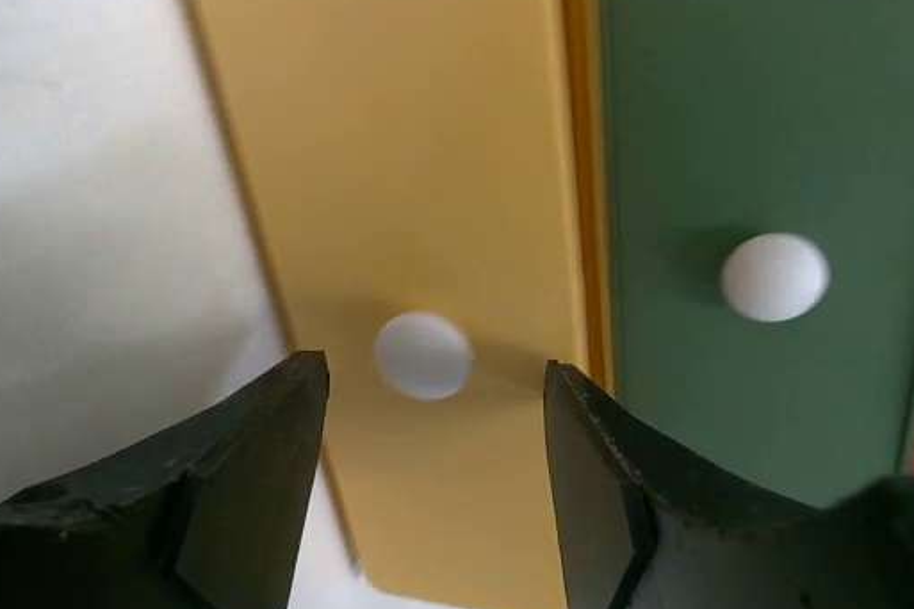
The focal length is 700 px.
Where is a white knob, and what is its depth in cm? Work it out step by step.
Position in the image: (777, 276)
Endpoints: (720, 278), (829, 278)
Size in pixels = 829 - 720 = 109 px
Real size ≈ 2.3 cm
Depth = focal length · real size / size in pixels = 700 · 2.3 / 109 = 14.8 cm
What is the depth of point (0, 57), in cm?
10.2
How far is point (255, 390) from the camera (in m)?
0.118
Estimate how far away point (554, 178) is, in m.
0.129
